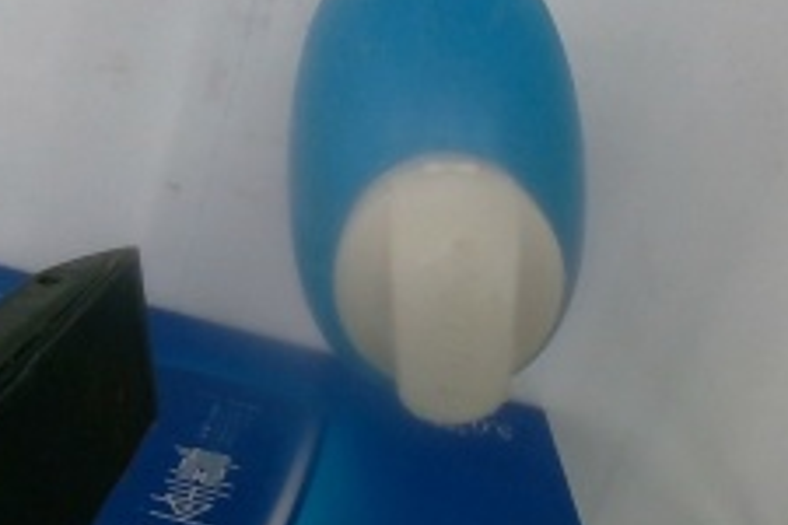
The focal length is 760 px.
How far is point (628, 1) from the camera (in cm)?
28.2
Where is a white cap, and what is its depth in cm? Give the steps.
Position in the image: (450, 271)
Endpoints: (363, 196), (526, 360)
Apparent size = sqrt((526 - 363)^2 + (360 - 196)^2) = 231 px
True size ≈ 3.2 cm
Distance = focal length * true size / apparent size = 760 * 3.2 / 231 = 10.5 cm
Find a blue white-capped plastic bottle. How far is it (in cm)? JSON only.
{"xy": [439, 176], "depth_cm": 10.6}
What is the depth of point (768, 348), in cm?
32.7
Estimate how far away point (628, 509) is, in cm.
34.9
